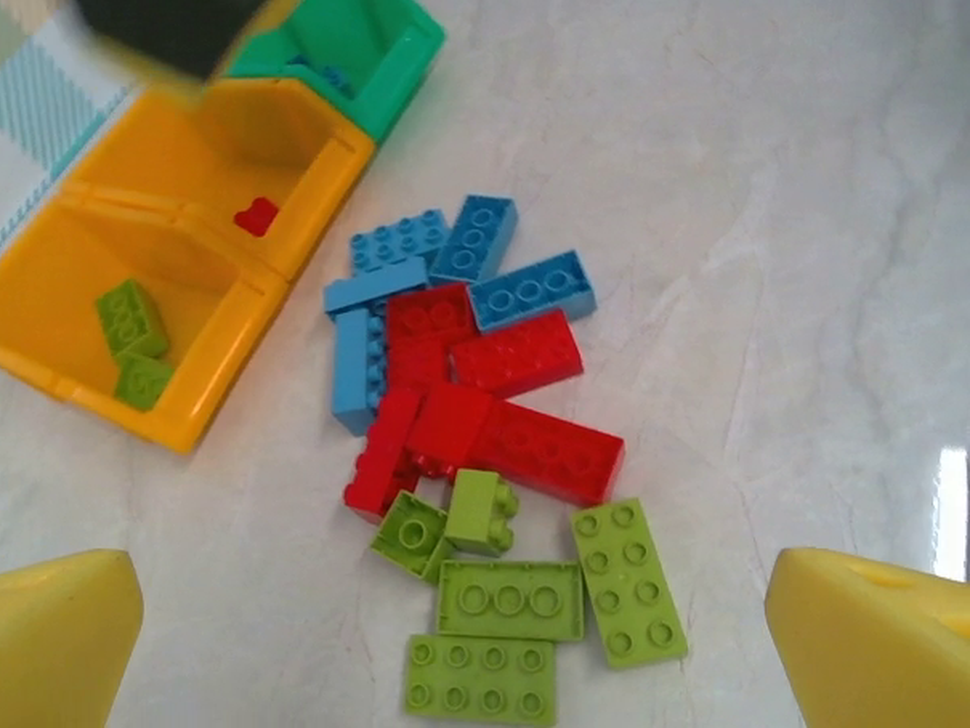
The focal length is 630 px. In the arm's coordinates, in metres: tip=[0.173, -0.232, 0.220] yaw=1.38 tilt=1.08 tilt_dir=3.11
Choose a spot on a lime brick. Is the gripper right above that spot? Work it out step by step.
Lime brick: pixel (483, 502)
Spot straight below the gripper: (595, 701)
Gap right in the image ≈ -0.035 m
Gap up in the image ≈ 0.077 m
Image right, in the arm's axes = (cos(yaw), sin(yaw)) = (cos(1.38), sin(1.38)) = (0.190, 0.982)
Image up, in the arm's axes = (-sin(yaw), cos(yaw)) = (-0.982, 0.190)
Move = gap right × image right + gap up × image up = -0.035 × (0.190, 0.982) + 0.077 × (-0.982, 0.190) = (-0.082, -0.020) m
New position = tip + move = (0.173, -0.232) + (-0.082, -0.020) = (0.091, -0.252) m
Distance to move = √((-0.082)² + (-0.020)²) = 0.084 m
Lined up (within 0.02 m)? 0.084 ≥ 0.02, so no
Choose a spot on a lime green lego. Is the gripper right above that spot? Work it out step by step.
Lime green lego: pixel (637, 616)
Spot straight below the gripper: (595, 701)
Gap right in the image ≈ 0.022 m
Gap up in the image ≈ 0.028 m
Image right, in the arm's axes = (cos(yaw), sin(yaw)) = (cos(1.38), sin(1.38)) = (0.190, 0.982)
Image up, in the arm's axes = (-sin(yaw), cos(yaw)) = (-0.982, 0.190)
Move = gap right × image right + gap up × image up = 0.022 × (0.190, 0.982) + 0.028 × (-0.982, 0.190) = (-0.023, 0.027) m
New position = tip + move = (0.173, -0.232) + (-0.023, 0.027) = (0.150, -0.205) m
Distance to move = √((-0.023)² + 0.027²) = 0.035 m
Lined up (within 0.02 m)? 0.035 ≥ 0.02, so no
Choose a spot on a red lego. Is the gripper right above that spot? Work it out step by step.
Red lego: pixel (529, 355)
Spot straight below the gripper: (595, 701)
Gap right in the image ≈ -0.010 m
Gap up in the image ≈ 0.156 m
Image right, in the arm's axes = (cos(yaw), sin(yaw)) = (cos(1.38), sin(1.38)) = (0.190, 0.982)
Image up, in the arm's axes = (-sin(yaw), cos(yaw)) = (-0.982, 0.190)
Move = gap right × image right + gap up × image up = -0.010 × (0.190, 0.982) + 0.156 × (-0.982, 0.190) = (-0.155, 0.020) m
New position = tip + move = (0.173, -0.232) + (-0.155, 0.020) = (0.018, -0.212) m
Distance to move = √((-0.155)² + 0.020²) = 0.156 m
Lined up (within 0.02 m)? 0.156 ≥ 0.02, so no
